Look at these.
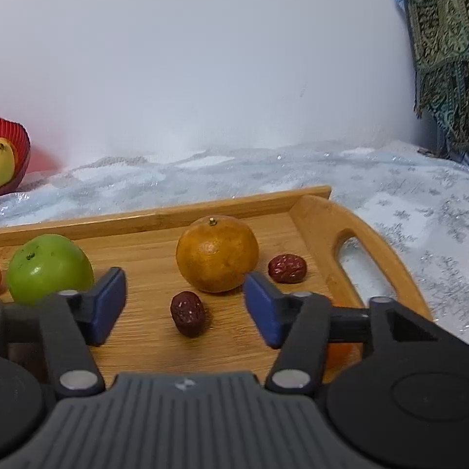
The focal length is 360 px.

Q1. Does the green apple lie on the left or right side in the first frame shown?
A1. left

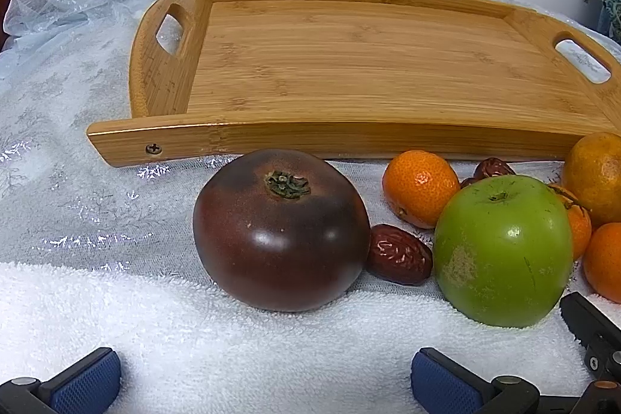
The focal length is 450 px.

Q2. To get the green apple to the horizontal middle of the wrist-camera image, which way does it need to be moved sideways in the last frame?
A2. left

